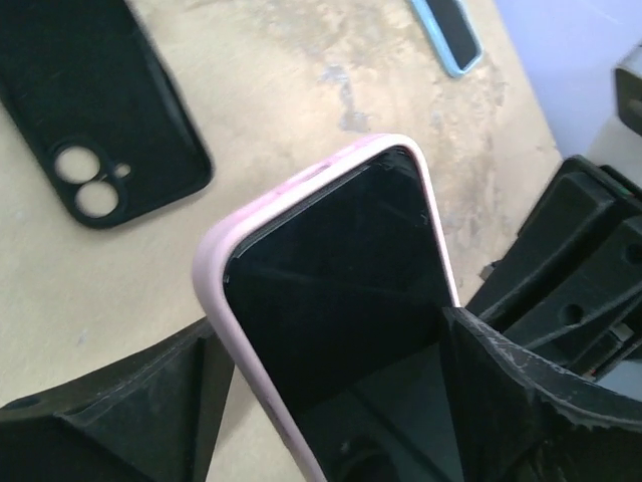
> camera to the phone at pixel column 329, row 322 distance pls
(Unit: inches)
about 4.7 in
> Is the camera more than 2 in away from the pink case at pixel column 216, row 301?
yep
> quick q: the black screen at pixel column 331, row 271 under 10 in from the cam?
yep
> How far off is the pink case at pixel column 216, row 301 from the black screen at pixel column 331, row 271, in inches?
about 1.3 in
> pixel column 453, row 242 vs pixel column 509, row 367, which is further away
pixel column 453, row 242
